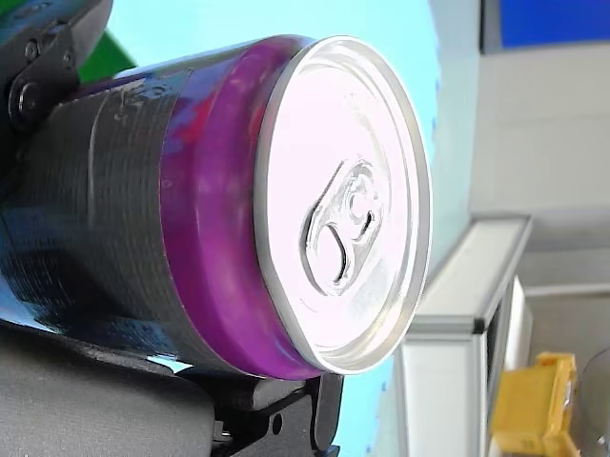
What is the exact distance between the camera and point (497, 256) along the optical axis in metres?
1.92

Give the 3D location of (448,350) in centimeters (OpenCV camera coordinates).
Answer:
(40.4, 35.7, 156.2)

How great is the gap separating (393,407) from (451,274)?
0.41 m

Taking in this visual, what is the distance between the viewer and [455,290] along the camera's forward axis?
1.76 metres

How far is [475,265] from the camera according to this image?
189.6 centimetres

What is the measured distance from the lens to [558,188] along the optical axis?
2103 mm

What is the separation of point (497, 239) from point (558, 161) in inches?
14.40

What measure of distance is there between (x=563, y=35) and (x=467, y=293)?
43.19 inches

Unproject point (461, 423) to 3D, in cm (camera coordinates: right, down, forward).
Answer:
(45.8, 55.6, 157.4)

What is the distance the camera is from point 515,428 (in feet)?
5.57

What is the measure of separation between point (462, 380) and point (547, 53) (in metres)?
1.27

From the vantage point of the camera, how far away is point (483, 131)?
7.550 ft

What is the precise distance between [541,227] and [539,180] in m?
0.17

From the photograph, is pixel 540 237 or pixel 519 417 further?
pixel 540 237

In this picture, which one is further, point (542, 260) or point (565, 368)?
point (542, 260)

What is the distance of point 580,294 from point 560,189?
0.36 metres

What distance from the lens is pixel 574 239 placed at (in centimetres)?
220.4

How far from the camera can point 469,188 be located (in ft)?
7.46

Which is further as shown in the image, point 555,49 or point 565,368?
point 555,49

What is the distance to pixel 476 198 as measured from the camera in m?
2.26

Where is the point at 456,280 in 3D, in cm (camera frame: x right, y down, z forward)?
(48.5, 21.7, 182.1)
